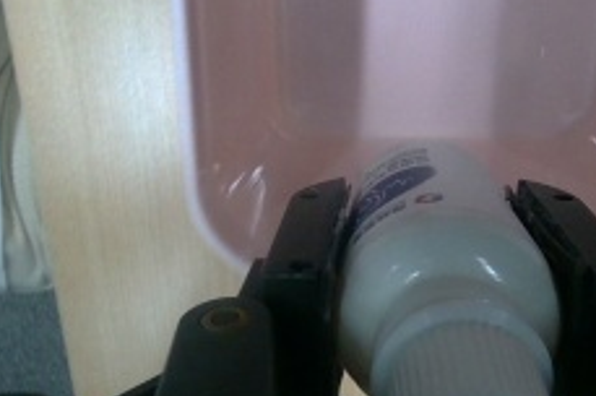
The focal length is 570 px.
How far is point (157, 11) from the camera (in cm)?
23.5
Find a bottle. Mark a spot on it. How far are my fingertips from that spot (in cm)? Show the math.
Where the fingertips would meet: at (418, 235), depth ≈ 11.2 cm
Bottle: at (448, 300), depth ≈ 6.9 cm
Ahead = object depth − fingertip depth = 6.9 − 11.2 = -4.3 cm
Right of the fingertips ≈ 0.0 cm
Down from the fingertips ≈ 0.5 cm
Total distance = √(ahead² + right² + down²) = √((-4.3)² + 0.0² + 0.5²) = 4.3 cm
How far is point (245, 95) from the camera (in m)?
0.224
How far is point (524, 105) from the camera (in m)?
0.253
